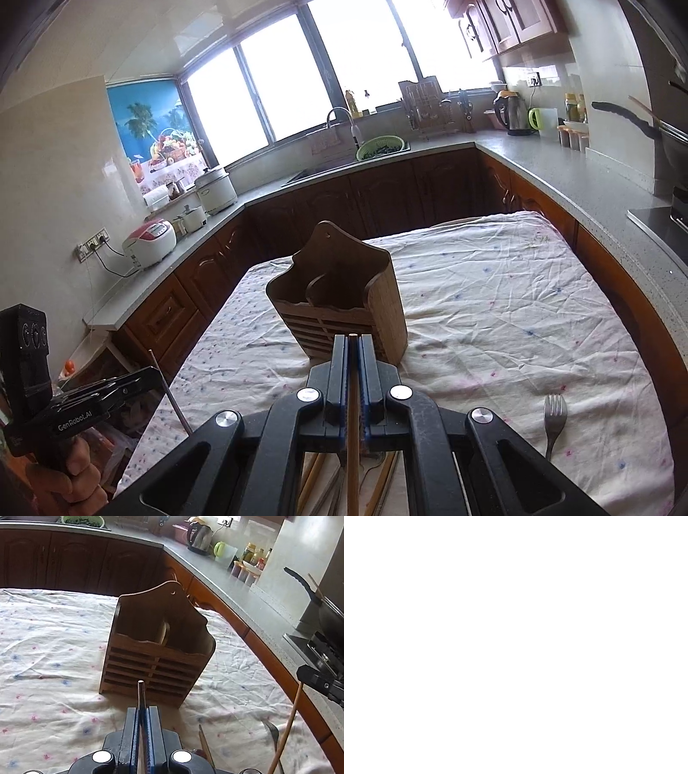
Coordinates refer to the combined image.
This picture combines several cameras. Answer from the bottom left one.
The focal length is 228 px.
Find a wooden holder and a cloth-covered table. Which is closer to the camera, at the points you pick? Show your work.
Wooden holder: at (158, 653), depth ≈ 30.9 cm
Cloth-covered table: at (10, 649), depth ≈ 36.9 cm
Comparison: 30.9 < 36.9
Answer: wooden holder
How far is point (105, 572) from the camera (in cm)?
138.9
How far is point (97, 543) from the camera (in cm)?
124.7
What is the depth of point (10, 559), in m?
1.147
